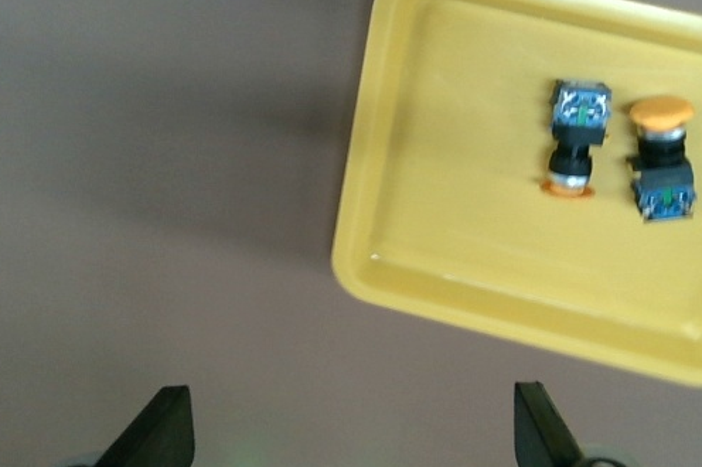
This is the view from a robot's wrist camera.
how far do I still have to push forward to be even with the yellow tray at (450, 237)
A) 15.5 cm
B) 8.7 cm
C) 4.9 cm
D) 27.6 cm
D

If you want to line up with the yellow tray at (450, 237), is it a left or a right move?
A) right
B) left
A

